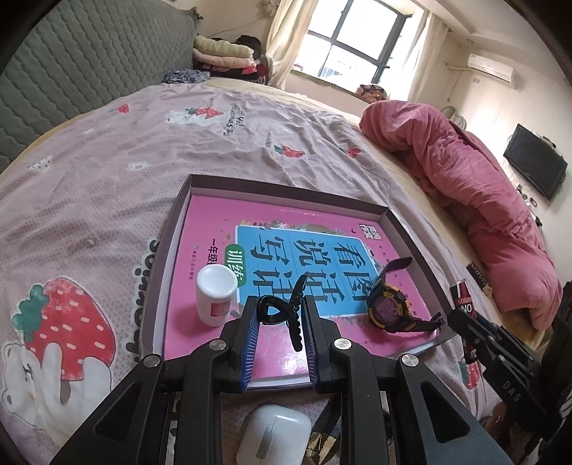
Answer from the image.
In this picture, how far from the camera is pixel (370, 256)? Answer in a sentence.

Its depth is about 274 millimeters.

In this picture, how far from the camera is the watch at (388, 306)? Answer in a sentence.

Its depth is about 180 millimeters.

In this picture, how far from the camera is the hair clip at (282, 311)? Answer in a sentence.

Its depth is about 120 millimeters.

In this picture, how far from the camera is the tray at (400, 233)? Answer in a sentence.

Its depth is about 301 millimeters.

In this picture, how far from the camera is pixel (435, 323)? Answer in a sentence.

Its depth is about 187 millimeters.

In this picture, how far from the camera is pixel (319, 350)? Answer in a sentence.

Its depth is about 73 millimeters.

